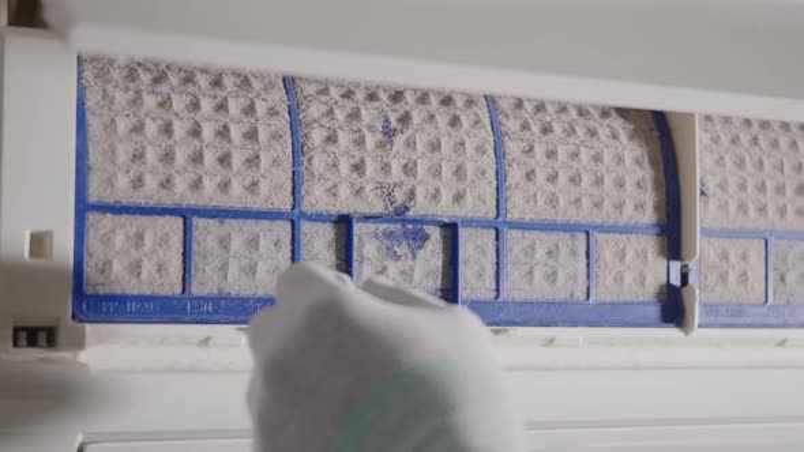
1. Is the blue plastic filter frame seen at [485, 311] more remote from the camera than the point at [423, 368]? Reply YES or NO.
YES.
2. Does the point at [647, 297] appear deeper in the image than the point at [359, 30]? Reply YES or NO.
YES.
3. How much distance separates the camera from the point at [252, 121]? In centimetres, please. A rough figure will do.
82
